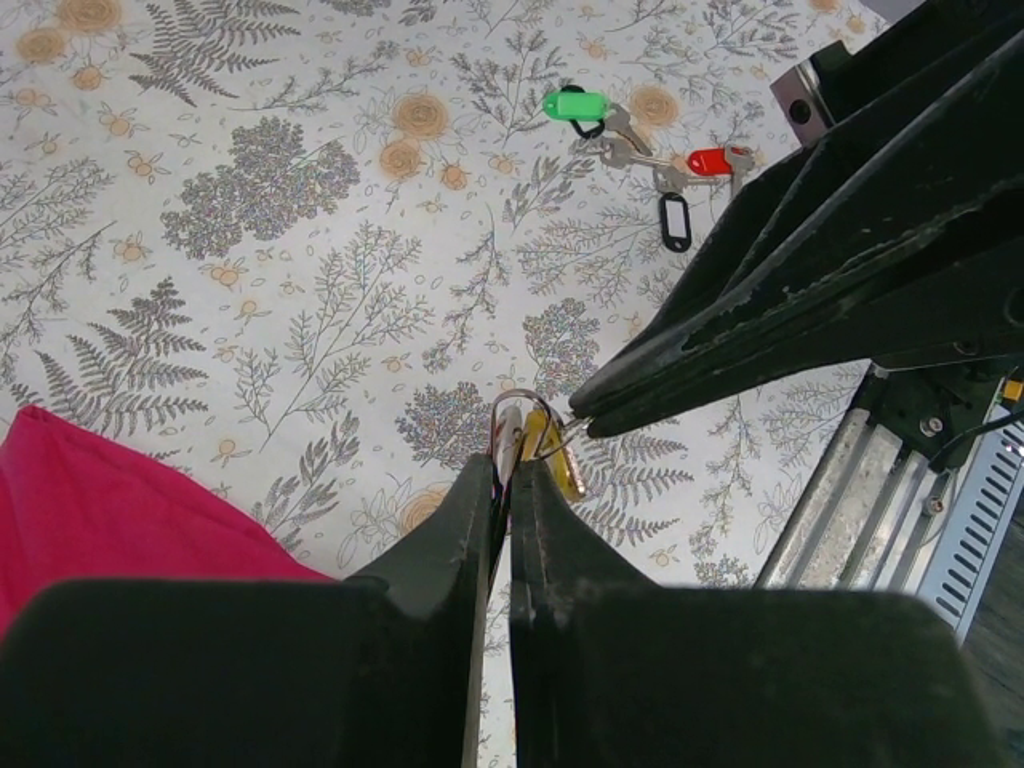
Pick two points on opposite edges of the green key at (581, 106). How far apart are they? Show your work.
Real size: about 4.7 cm
Opposite edges: (544, 106), (607, 106)
Apparent size = 607 - 544 = 63 px
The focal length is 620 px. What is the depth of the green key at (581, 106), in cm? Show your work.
Distance = focal length * real size / apparent size = 620 * 4.7 / 63 = 46.3 cm
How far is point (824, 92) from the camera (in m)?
0.146
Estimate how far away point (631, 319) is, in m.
0.424
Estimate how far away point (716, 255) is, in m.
0.147
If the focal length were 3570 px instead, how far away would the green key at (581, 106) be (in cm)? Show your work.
Distance = focal length * real size / apparent size = 3570 * 4.7 / 63 = 266.3 cm
